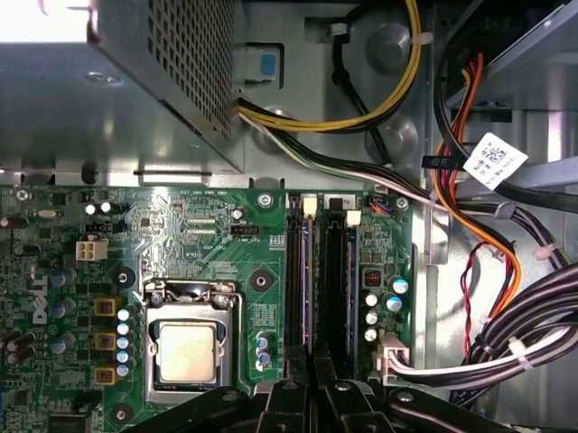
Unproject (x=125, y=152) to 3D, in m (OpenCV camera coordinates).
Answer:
(-0.064, -0.027, 0.143)

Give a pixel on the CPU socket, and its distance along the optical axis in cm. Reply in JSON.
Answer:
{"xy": [188, 352], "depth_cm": 18.6}

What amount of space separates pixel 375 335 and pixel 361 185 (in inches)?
3.06

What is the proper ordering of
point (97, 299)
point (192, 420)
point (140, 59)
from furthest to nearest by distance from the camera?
point (97, 299), point (192, 420), point (140, 59)

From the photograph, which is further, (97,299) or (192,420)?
(97,299)

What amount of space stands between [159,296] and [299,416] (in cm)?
12.5

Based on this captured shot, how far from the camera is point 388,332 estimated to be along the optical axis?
183mm

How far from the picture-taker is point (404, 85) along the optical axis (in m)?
0.156

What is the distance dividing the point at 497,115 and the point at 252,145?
135mm

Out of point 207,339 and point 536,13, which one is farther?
point 207,339

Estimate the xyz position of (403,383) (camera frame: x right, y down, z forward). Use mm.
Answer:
(54, 77, 167)

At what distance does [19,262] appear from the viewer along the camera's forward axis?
0.194 m

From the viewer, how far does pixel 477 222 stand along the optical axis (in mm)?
169

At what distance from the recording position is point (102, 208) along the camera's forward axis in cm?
18.2

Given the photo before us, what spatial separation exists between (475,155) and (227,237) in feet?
0.410

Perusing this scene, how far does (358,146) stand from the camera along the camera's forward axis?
0.197 m

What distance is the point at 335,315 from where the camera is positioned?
7.12 inches

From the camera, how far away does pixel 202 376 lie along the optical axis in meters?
0.187
